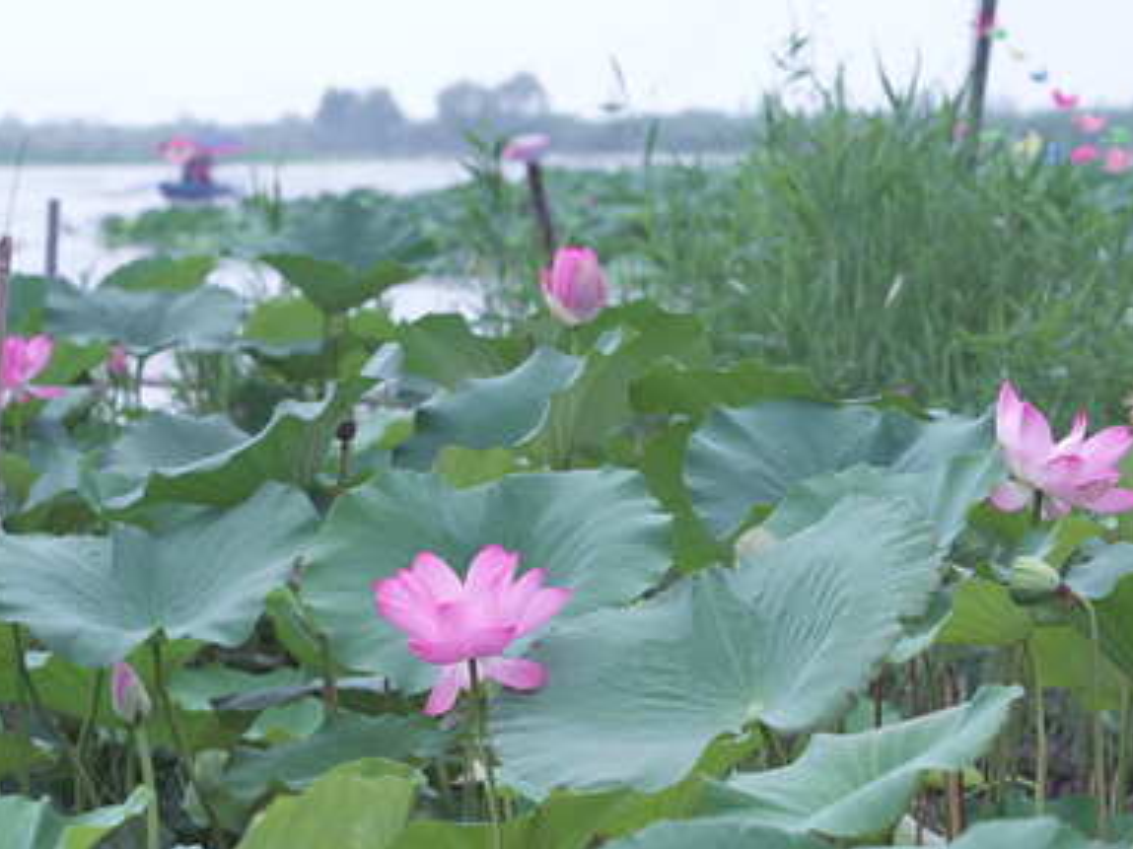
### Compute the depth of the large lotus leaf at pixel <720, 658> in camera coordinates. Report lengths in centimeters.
284.0

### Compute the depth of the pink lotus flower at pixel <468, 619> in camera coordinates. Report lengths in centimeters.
258.4

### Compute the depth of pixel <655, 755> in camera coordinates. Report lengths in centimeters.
269.5

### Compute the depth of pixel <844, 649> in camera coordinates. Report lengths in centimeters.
276.6

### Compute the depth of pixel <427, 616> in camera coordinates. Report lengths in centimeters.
261.0

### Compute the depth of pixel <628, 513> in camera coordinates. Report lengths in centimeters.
313.5

